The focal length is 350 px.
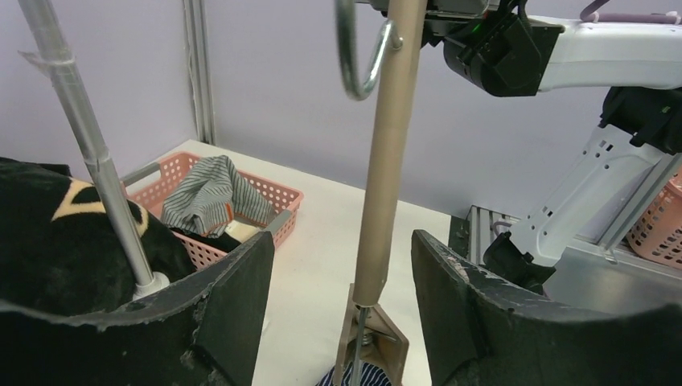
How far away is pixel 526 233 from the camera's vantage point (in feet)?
1.587

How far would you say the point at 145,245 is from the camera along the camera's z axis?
0.466 metres

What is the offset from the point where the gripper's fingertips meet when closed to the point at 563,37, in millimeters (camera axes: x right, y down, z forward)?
(182, -149, 136)

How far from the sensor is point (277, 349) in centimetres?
48.0

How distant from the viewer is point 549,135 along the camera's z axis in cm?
71.1

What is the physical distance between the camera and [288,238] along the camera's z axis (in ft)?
2.186

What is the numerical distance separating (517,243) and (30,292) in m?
0.580

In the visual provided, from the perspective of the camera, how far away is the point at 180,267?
527 millimetres

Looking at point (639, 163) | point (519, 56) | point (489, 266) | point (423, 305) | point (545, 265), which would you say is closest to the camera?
point (423, 305)

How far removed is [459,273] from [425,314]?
34mm

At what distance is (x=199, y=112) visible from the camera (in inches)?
36.14

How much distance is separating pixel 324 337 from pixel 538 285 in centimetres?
31.6

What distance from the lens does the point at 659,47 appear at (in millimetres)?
318

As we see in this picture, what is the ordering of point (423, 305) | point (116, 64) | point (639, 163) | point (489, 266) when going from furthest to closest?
point (116, 64)
point (489, 266)
point (639, 163)
point (423, 305)

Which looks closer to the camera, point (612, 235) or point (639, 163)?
point (639, 163)

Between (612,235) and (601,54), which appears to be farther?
(612,235)

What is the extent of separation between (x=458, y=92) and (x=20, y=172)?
720 mm

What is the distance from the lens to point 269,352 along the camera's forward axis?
476 mm

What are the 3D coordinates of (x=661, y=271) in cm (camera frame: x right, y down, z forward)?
(66.5, 16.3, 72.6)

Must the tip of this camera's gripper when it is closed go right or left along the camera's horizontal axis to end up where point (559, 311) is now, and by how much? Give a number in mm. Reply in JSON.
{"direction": "right", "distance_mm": 42}

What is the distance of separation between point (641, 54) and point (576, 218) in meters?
0.207

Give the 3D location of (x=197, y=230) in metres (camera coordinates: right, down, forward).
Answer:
(-0.224, 0.055, 0.520)

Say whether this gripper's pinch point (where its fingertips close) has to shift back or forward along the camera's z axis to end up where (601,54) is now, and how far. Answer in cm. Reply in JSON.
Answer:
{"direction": "forward", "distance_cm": 15.8}

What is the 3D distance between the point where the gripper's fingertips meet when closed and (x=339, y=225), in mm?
570

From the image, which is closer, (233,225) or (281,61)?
(233,225)

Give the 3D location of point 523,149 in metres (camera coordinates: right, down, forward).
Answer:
(0.378, -0.096, 0.740)

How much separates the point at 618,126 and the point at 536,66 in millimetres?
213
